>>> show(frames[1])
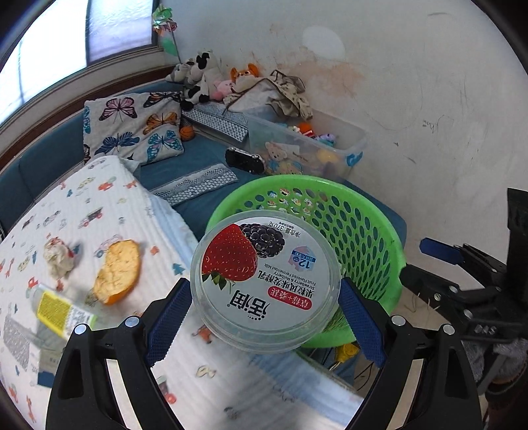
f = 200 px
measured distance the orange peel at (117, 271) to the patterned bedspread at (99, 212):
146 mm.
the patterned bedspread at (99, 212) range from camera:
258 mm.
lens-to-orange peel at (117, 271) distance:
188 mm.
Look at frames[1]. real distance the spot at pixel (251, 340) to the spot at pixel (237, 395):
107 mm.
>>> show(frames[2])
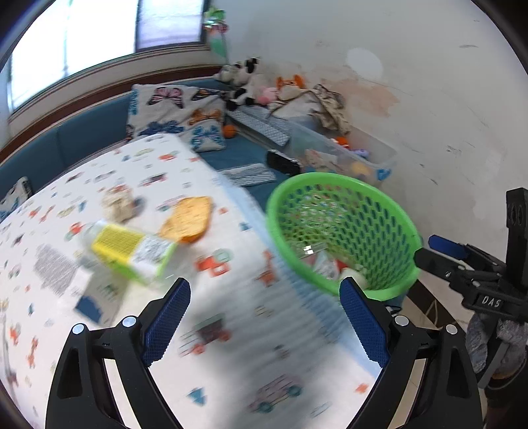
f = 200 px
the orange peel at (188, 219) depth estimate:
258 mm.
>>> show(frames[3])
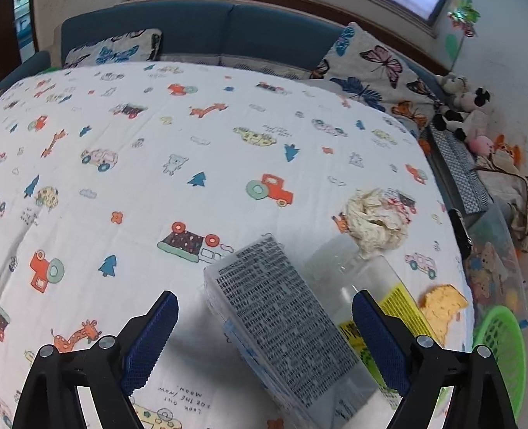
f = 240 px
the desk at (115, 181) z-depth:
196 mm.
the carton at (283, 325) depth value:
100 mm.
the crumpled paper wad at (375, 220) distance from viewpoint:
187 mm.
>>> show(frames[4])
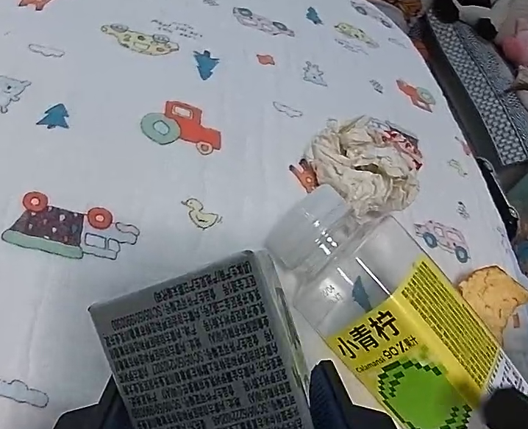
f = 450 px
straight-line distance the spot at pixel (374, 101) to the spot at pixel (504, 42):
961 mm.
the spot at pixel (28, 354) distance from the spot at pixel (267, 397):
109 mm.
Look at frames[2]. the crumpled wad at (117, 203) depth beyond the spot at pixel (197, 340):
58 mm.
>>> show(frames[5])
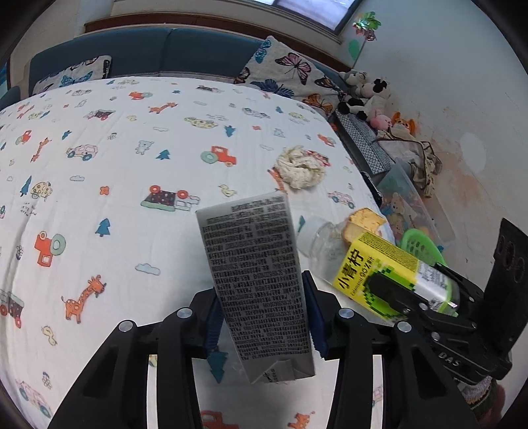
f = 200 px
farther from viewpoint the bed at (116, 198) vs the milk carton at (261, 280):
The bed.
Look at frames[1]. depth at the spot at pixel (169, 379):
134 mm.
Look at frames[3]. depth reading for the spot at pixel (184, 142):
240 mm.
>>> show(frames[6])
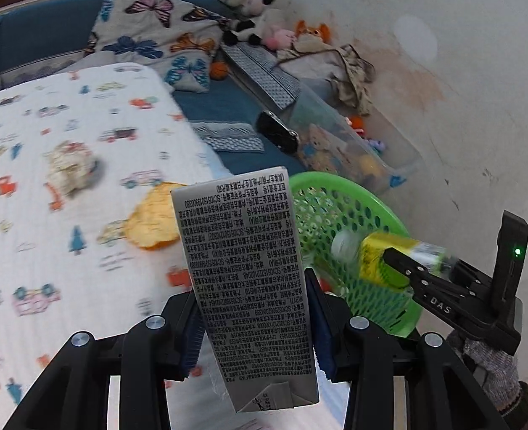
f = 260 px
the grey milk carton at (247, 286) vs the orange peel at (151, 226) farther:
The orange peel.
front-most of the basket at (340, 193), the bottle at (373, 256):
The bottle.
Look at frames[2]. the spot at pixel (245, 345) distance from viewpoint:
170 mm.
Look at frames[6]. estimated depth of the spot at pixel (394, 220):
398 mm.
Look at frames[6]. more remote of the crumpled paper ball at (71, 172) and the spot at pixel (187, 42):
The spot at pixel (187, 42).
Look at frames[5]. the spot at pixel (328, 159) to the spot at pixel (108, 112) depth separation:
131 mm.
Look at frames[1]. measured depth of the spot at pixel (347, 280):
104 mm.
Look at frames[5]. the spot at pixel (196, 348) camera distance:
63 mm.
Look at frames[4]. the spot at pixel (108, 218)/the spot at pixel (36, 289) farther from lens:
The spot at pixel (108, 218).
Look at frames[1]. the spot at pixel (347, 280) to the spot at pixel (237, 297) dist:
61 mm.
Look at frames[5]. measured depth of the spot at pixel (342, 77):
1003 mm.
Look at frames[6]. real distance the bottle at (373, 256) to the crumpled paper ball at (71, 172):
324 mm.
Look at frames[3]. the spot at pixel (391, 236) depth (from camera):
181 mm.
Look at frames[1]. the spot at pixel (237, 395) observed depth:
133 mm.
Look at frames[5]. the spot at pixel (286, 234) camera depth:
88 mm.
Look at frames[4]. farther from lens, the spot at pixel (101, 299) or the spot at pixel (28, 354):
The spot at pixel (101, 299).
